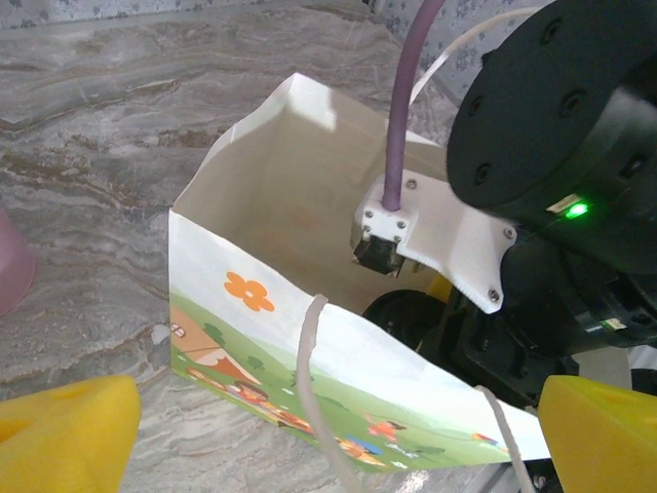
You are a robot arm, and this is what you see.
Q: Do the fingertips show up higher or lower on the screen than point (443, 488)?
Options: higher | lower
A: higher
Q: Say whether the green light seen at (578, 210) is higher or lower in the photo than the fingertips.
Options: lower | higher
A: higher
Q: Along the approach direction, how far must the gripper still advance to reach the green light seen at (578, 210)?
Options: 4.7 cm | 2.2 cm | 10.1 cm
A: 2.2 cm
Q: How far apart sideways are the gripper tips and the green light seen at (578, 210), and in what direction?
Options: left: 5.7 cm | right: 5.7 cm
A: right: 5.7 cm
